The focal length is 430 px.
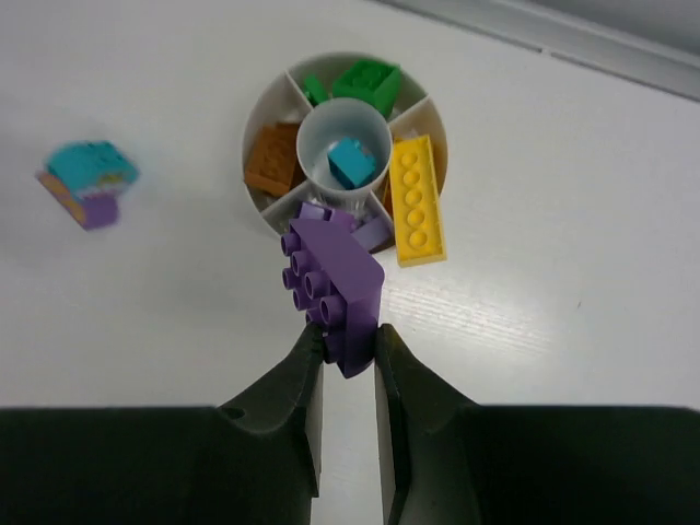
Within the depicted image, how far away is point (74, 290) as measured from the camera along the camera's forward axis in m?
0.393

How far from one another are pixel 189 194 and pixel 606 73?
0.417 m

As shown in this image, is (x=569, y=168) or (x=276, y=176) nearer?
(x=276, y=176)

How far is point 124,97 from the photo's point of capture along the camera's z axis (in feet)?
1.291

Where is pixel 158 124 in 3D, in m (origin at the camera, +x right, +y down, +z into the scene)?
(-0.182, -0.131, 0.394)

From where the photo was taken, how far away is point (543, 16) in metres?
0.420

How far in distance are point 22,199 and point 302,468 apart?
449mm

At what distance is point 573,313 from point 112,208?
436 mm

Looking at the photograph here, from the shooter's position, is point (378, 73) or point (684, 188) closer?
point (378, 73)

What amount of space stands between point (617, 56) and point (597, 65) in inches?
0.95

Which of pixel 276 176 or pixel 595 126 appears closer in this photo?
pixel 276 176

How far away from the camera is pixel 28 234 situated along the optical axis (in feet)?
1.284

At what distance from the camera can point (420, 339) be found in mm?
400

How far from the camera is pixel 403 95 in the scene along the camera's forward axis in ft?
1.027

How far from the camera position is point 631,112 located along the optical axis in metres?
0.404

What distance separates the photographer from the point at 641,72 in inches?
16.49

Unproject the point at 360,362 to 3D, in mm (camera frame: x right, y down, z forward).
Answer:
(2, 32, 140)
